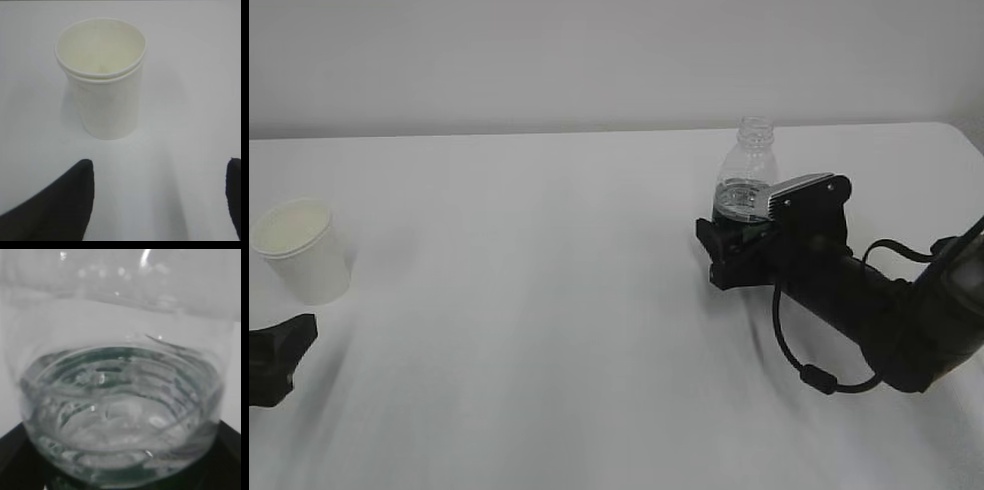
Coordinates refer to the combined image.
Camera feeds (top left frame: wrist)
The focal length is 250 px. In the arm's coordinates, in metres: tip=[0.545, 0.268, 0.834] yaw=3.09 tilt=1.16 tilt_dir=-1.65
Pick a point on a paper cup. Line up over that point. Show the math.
Paper cup: pixel (101, 80)
Spot straight below the gripper: (149, 236)
Offset right in the picture ≈ -0.040 m
Offset up in the picture ≈ 0.070 m
Picture right, in the arm's axes = (cos(yaw), sin(yaw)) = (cos(3.09), sin(3.09)) = (-0.999, 0.052)
Picture up, in the arm's axes = (-sin(yaw), cos(yaw)) = (-0.052, -0.999)
Move = offset right · picture right + offset up · picture up = -0.040 · (-0.999, 0.052) + 0.070 · (-0.052, -0.999) = (0.036, -0.072) m
Target = tip + move = (0.545, 0.268) + (0.036, -0.072) = (0.581, 0.196) m
Length of the move = √(0.036² + (-0.072)²) = 0.080 m
Lined up to begin with (within 0.02 m)? 0.080 ≥ 0.02, so no
